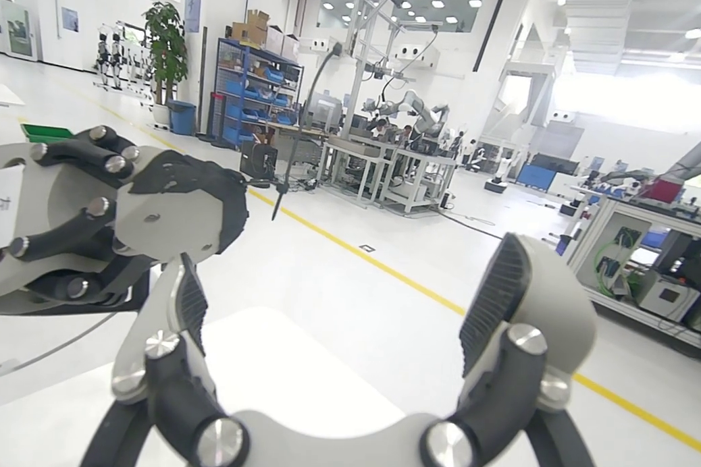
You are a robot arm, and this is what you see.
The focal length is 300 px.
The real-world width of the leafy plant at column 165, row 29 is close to 0.54 m.
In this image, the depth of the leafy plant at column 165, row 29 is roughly 4.43 m.
